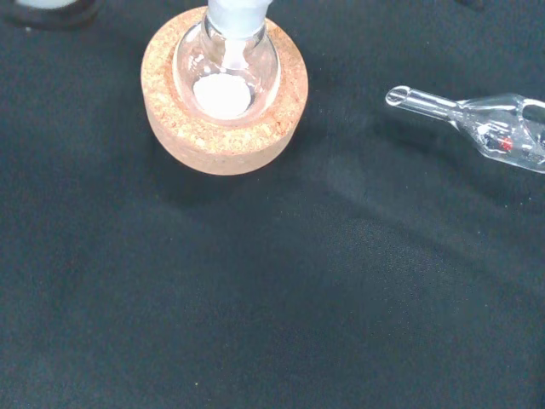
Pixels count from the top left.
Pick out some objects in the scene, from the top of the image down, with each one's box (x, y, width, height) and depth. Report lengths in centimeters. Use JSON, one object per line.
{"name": "black round object", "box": [0, 0, 103, 30], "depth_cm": 27.3}
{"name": "round-bottom glass flask", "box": [173, 0, 108, 126], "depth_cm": 22.9}
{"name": "cork ring stand", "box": [141, 7, 167, 169], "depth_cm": 23.6}
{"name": "white powder", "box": [193, 73, 58, 47], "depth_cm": 24.0}
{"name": "clear glass funnel", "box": [386, 86, 159, 87], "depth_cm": 27.3}

